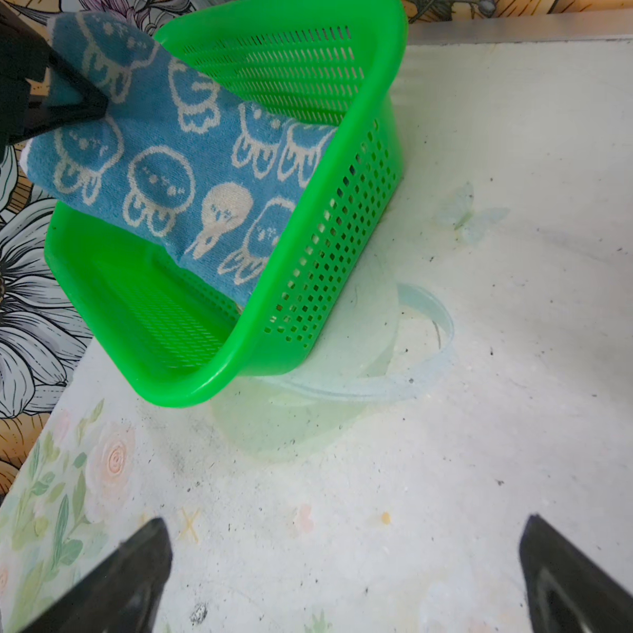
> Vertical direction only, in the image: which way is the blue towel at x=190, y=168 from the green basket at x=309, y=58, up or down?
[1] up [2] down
[2]
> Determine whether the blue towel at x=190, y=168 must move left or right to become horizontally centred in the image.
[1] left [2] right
[2]
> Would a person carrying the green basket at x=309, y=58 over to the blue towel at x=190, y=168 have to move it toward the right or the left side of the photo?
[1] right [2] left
[2]
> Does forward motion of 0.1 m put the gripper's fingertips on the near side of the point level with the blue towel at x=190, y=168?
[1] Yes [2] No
[1]
